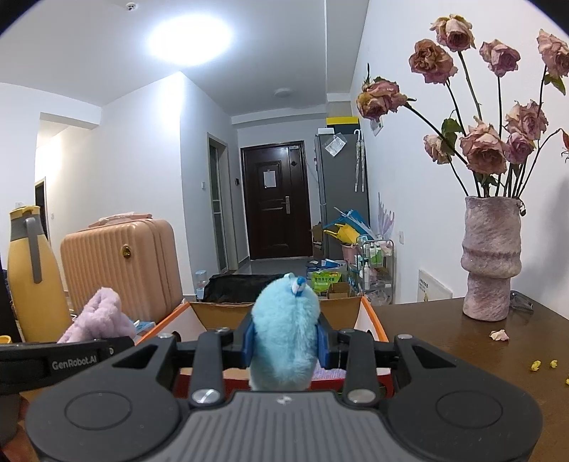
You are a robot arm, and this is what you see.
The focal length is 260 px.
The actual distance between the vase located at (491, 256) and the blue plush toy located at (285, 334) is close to 46.4 centimetres.
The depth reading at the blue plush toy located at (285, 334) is 11.2 centimetres.
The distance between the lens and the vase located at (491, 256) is 37.8 centimetres.
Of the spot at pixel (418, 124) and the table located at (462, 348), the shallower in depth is the table located at (462, 348).
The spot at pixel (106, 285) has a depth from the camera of 50.3 centimetres.
